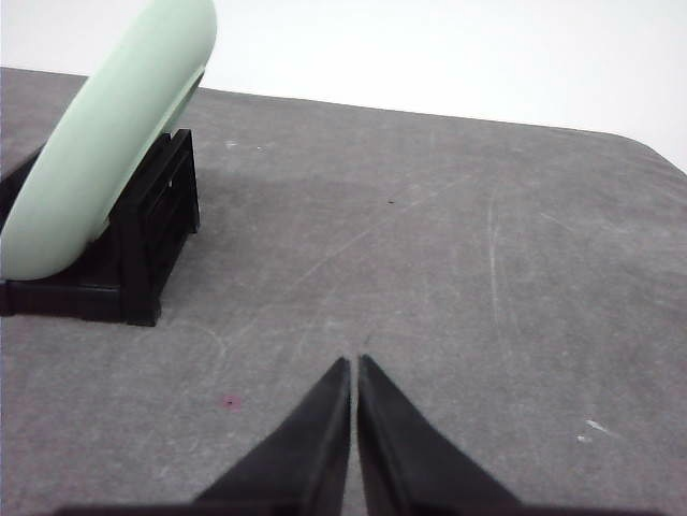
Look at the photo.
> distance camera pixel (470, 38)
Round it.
Roughly 25 inches
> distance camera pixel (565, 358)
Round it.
Roughly 12 inches
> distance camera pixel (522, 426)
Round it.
Roughly 10 inches
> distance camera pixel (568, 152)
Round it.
Roughly 24 inches
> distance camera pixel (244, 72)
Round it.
Roughly 26 inches
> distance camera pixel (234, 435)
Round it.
Roughly 9 inches
